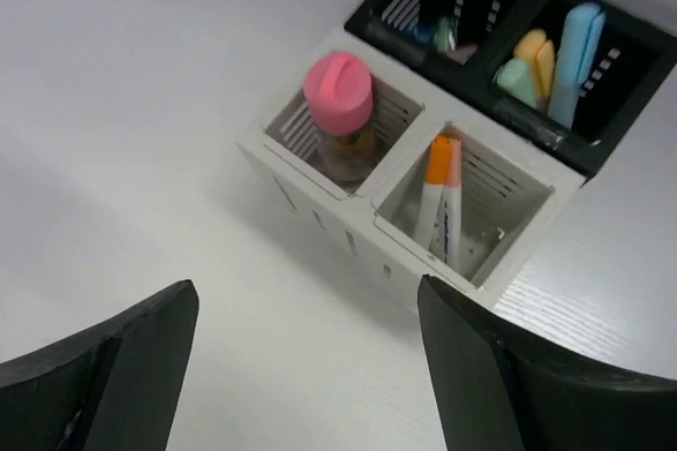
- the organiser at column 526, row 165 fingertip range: 17.7 cm
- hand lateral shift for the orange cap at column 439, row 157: 7.7 cm right
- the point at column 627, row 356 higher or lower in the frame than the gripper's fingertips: lower
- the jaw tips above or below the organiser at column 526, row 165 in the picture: below
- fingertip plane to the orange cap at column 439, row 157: 12.9 cm
